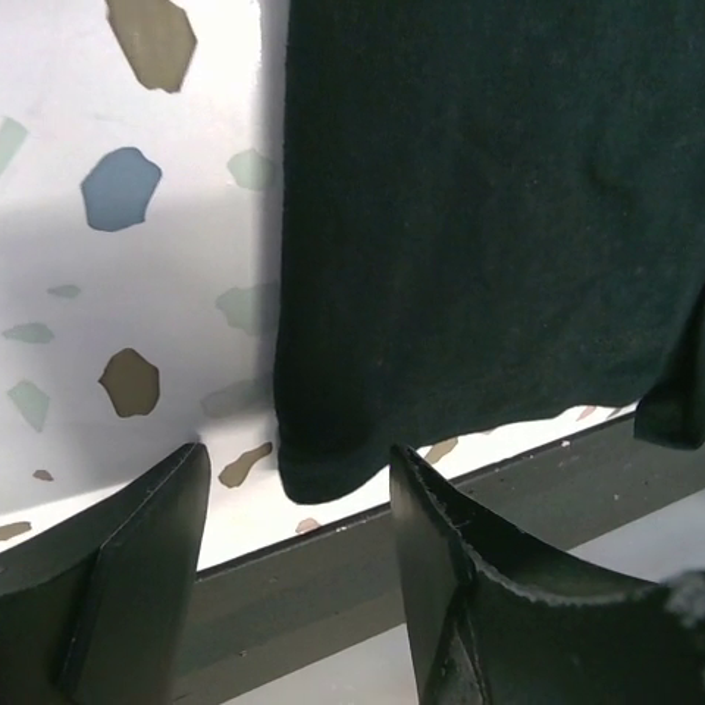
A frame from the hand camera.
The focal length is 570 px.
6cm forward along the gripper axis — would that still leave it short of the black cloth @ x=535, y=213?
No
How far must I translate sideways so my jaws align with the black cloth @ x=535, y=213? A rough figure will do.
0.06m to the right
